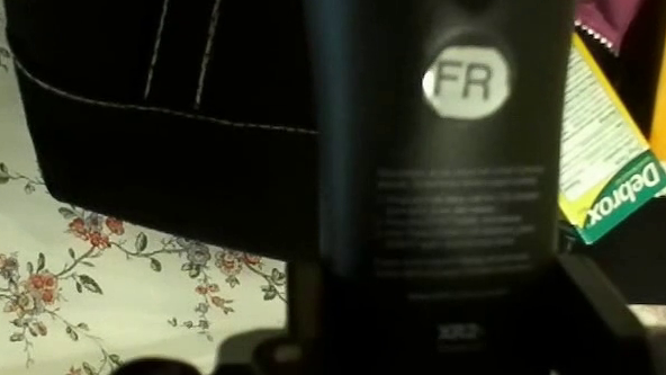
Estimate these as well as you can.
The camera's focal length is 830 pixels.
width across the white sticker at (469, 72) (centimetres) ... 1.5
